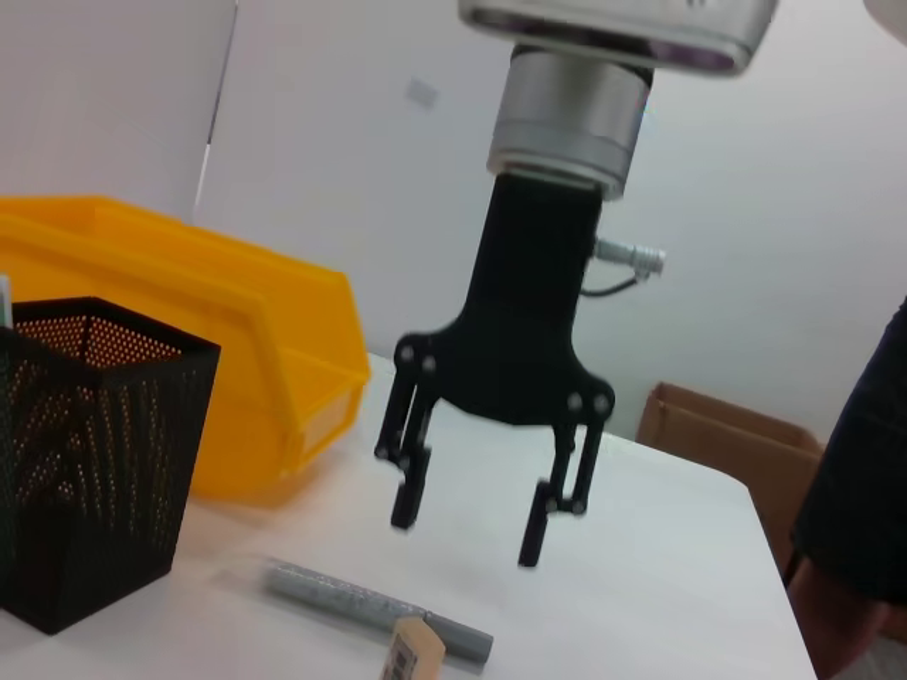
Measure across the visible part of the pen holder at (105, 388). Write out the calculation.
Actual size ≈ 12.8 cm
Edges: (109, 303), (109, 604)
Size in the image = 604 − 303 = 301 px
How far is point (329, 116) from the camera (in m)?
0.860
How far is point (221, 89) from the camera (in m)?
0.872
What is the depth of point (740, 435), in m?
2.447
